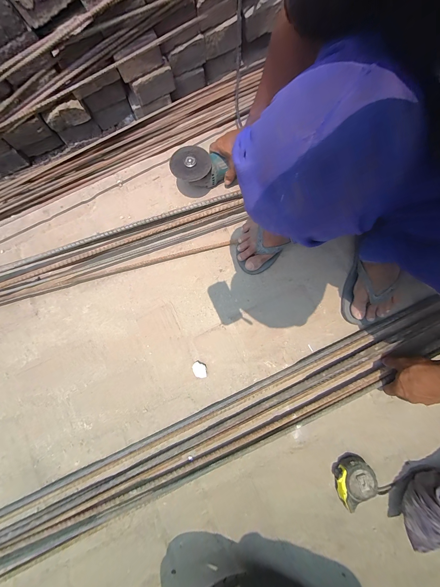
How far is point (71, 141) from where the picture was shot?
67.8 centimetres

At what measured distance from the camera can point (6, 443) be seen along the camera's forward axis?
554 mm

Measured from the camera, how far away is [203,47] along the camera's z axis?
0.612 meters

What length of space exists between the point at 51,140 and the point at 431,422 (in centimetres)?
115.8

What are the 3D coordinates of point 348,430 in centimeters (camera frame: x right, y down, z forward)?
(27.8, 29.7, 52.5)

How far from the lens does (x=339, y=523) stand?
0.500 metres

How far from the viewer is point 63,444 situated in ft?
1.810

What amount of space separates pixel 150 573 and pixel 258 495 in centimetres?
27.6

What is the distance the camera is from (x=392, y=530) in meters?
0.506

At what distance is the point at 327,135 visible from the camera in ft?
0.552

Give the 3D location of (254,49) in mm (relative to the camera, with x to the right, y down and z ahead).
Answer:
(96, -689, 686)

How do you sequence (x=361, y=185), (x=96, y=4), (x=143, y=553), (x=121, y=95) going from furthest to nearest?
(x=121, y=95) > (x=143, y=553) > (x=96, y=4) > (x=361, y=185)

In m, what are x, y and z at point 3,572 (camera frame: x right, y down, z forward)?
(-0.444, 0.571, 0.497)

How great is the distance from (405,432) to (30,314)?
0.910 metres

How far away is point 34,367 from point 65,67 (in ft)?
2.170

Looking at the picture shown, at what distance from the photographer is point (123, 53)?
1.717 feet

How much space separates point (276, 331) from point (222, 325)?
0.424 ft

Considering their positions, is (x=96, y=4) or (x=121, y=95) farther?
(x=121, y=95)

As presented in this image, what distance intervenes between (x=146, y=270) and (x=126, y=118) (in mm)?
451

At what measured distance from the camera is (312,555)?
0.515m

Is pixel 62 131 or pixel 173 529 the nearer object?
pixel 173 529

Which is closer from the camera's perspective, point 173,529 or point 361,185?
point 361,185

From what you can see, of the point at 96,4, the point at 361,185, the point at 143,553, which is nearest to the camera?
the point at 361,185
